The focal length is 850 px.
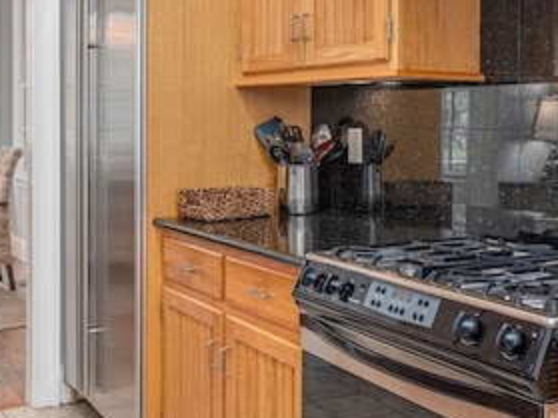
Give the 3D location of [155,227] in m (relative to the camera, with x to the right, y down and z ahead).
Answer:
(-0.41, 0.06, 2.89)

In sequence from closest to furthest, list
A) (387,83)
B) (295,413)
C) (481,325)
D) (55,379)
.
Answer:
(481,325)
(295,413)
(387,83)
(55,379)

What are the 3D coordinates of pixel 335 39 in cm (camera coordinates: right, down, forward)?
(16, -50, 247)

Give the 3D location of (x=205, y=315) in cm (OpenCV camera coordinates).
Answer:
(-22, 32, 262)

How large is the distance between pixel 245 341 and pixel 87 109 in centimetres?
134

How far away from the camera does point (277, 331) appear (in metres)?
2.26

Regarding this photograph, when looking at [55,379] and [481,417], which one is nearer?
[481,417]

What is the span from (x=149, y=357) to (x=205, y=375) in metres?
0.36

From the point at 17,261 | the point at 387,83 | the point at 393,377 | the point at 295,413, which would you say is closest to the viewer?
the point at 393,377

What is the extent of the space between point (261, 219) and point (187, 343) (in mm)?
473

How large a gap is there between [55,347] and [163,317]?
1007 mm

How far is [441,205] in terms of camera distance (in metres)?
2.58

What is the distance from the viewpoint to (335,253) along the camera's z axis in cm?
206

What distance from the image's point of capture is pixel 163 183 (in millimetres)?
2902

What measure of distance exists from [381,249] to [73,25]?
193 cm

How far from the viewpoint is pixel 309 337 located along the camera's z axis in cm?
207

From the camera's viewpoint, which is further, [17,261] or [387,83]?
[17,261]

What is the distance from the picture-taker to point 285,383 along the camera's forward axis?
2237 millimetres

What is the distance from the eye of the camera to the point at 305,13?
2.59 meters

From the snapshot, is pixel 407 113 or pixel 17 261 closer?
pixel 407 113

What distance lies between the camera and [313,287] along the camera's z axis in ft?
6.54

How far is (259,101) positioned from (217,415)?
1117mm

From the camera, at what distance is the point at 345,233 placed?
2490 mm
